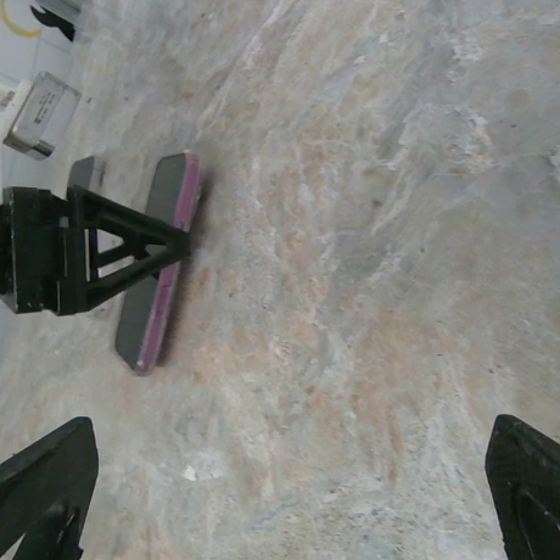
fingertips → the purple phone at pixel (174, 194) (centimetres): 25.5
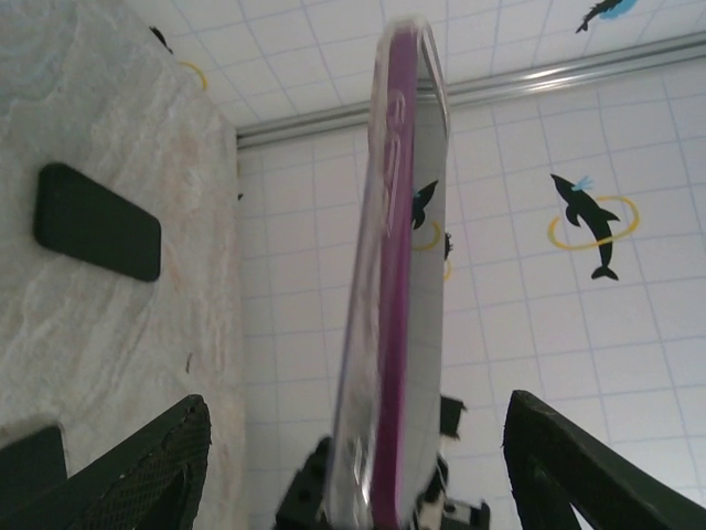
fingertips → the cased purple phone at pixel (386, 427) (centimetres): 2.4
